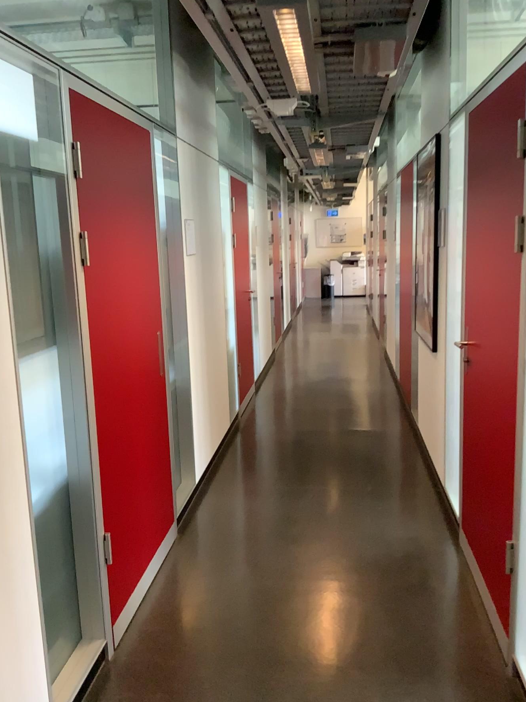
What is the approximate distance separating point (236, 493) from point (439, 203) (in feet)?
7.07

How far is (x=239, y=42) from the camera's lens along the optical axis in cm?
237

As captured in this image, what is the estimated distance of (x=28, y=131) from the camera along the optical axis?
1.95m

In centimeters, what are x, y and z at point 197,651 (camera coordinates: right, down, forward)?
(-25, 117, 249)

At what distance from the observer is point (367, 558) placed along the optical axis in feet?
10.3

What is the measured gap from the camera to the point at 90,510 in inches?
92.3

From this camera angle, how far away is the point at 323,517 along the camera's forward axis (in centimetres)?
363

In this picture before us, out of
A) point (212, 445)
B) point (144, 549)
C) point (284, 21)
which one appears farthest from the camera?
point (212, 445)

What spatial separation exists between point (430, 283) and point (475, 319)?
143 cm

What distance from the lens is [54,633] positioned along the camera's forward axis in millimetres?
2181

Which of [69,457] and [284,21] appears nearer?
[284,21]

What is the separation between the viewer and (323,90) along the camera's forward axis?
126 inches

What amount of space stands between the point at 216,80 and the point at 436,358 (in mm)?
2456

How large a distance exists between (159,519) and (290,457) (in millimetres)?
1673

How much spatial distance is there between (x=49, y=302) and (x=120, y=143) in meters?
0.84

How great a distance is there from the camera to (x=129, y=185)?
2787mm

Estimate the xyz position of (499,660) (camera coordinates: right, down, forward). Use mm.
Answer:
(877, 1146, 2364)

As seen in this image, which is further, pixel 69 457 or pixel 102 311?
pixel 102 311

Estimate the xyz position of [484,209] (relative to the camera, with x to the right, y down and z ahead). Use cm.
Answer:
(91, -58, 257)

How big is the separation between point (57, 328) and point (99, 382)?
0.94 feet

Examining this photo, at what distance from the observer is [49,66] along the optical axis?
1998 millimetres

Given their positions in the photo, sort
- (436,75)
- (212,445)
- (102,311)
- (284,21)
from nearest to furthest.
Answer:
(284,21) → (102,311) → (436,75) → (212,445)

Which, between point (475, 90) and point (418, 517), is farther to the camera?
point (418, 517)
